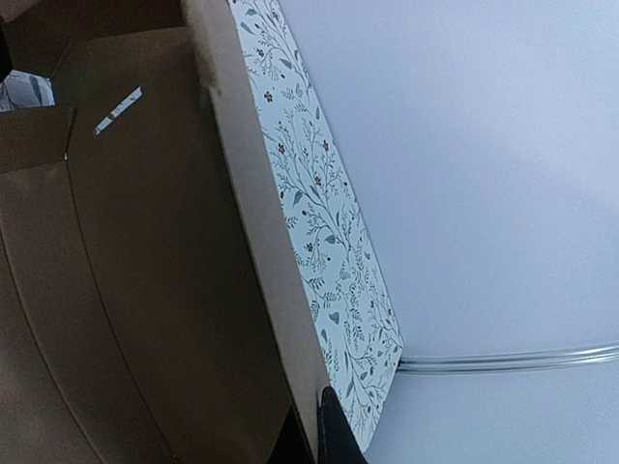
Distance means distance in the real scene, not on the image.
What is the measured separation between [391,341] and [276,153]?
0.47 meters

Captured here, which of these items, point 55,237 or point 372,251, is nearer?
point 55,237

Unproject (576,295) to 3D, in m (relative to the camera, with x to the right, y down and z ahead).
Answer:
(0.512, 0.125, 0.484)

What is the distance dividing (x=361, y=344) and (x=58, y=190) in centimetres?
49.9

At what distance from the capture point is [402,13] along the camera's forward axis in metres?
0.41

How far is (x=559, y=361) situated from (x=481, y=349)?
0.19 m

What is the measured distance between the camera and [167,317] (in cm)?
17.5

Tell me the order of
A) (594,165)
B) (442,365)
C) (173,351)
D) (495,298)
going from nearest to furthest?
(173,351) < (594,165) < (495,298) < (442,365)

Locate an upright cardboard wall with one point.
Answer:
(262, 251)

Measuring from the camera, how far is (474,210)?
51.4 centimetres

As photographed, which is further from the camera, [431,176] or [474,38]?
[431,176]

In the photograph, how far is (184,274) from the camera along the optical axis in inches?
6.40

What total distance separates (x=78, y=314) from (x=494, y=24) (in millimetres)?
586

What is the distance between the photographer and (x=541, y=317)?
1.772 feet

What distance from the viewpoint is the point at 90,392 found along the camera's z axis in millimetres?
185

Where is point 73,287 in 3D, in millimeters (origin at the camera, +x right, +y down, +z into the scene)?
(-171, 41, 192)

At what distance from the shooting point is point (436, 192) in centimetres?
52.9

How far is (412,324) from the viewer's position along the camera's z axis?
2.261 ft
